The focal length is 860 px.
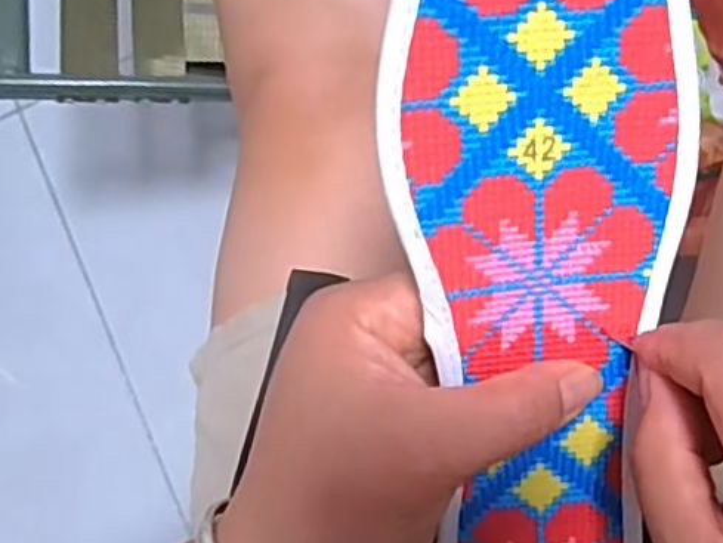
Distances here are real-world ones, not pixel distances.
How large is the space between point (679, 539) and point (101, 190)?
85.4 centimetres

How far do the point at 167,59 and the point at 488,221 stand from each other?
1.670 feet

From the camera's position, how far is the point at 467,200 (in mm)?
226

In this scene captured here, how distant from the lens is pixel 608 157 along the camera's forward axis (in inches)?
8.83

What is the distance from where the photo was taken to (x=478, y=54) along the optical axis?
0.681 feet

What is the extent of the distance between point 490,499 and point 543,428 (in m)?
0.043

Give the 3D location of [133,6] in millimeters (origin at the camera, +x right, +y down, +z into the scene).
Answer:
(-167, -202, 696)

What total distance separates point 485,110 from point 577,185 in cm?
3.5

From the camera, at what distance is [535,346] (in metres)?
0.249

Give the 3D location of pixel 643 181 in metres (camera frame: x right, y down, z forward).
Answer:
(0.078, -0.025, 0.227)

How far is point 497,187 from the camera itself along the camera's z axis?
0.226m

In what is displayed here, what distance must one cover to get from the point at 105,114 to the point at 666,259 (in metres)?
0.827

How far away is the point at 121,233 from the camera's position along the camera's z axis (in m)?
0.980

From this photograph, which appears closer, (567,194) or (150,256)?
(567,194)

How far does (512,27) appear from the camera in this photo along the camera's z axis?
20.6 cm

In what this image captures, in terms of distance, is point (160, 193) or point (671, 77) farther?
point (160, 193)

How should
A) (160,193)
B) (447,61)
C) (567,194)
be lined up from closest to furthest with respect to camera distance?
(447,61)
(567,194)
(160,193)

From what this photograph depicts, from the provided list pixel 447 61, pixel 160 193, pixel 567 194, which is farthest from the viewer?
pixel 160 193

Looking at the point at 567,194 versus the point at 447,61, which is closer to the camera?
the point at 447,61

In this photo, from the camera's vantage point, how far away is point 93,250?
3.208 ft

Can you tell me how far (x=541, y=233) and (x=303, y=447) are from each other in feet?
0.281

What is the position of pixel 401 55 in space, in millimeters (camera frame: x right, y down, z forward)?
(10, -51, 205)

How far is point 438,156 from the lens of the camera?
219 mm
